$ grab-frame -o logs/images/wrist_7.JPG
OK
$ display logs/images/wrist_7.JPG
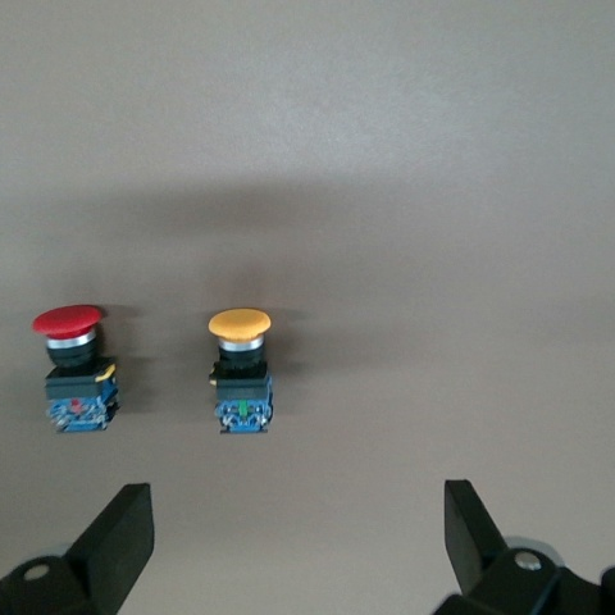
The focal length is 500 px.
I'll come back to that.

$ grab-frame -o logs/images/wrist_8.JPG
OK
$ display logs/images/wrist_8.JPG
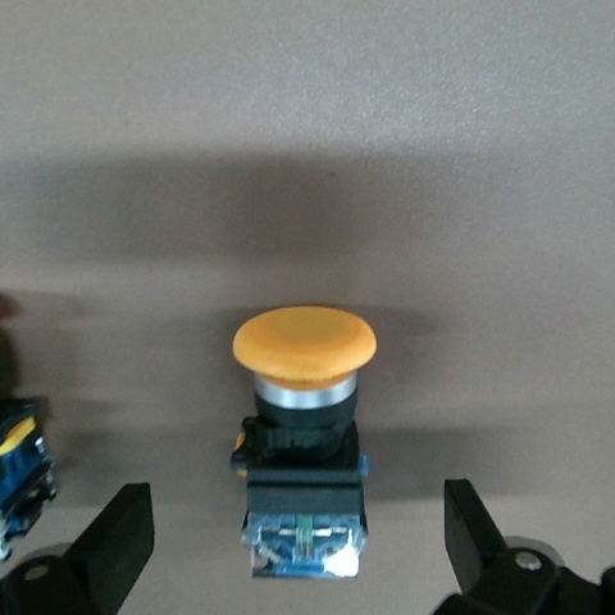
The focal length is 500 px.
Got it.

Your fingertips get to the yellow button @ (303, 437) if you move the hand 0.3 centimeters to the right, 2.7 centimeters up and 2.4 centimeters back.
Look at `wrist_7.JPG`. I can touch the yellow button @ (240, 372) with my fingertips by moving 4.7 centimeters to the left, 0.1 centimeters up and 16.0 centimeters forward.
